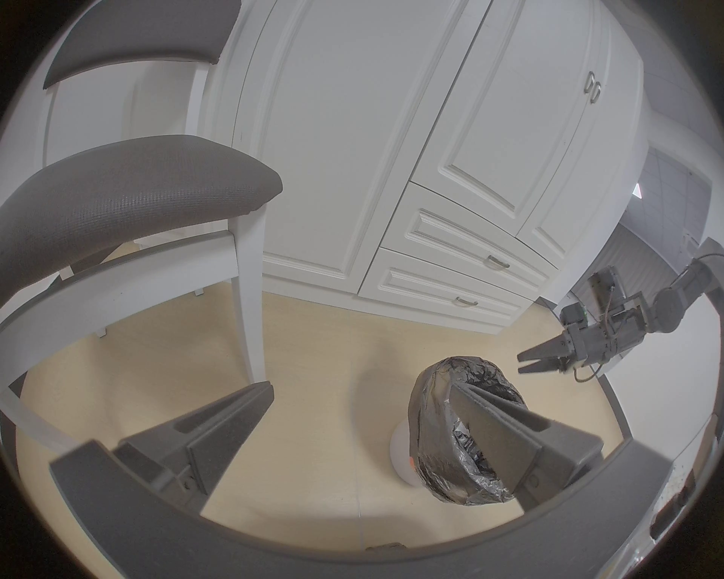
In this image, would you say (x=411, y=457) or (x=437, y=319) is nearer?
(x=411, y=457)

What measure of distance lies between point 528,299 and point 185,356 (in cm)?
122.8

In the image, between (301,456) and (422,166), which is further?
(422,166)

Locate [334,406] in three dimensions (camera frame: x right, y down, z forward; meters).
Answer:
(-0.063, 0.275, 0.418)

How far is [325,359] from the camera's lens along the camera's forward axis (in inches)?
19.96

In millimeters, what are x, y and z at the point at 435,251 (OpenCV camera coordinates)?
(211, -110, 529)

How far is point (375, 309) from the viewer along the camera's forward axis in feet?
2.23

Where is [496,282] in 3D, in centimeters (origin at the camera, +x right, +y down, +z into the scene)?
(49.0, -2.7, 62.1)

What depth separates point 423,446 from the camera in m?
0.24

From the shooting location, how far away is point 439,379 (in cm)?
30.0

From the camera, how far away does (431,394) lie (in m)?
0.28

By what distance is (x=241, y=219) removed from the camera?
12.8 cm

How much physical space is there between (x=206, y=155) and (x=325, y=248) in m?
0.39

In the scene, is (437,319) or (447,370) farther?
(437,319)

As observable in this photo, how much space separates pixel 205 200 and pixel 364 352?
54.3 centimetres

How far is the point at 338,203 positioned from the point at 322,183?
60 millimetres

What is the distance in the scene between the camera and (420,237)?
1.640ft

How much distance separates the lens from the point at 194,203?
7.9cm

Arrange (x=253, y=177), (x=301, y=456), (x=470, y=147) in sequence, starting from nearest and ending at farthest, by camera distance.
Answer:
(x=253, y=177)
(x=301, y=456)
(x=470, y=147)

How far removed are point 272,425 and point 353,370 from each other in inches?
9.67

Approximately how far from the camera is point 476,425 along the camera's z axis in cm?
6.2

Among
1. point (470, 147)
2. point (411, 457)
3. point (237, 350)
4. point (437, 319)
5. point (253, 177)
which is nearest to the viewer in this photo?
point (253, 177)

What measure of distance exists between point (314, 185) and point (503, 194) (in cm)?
48.3
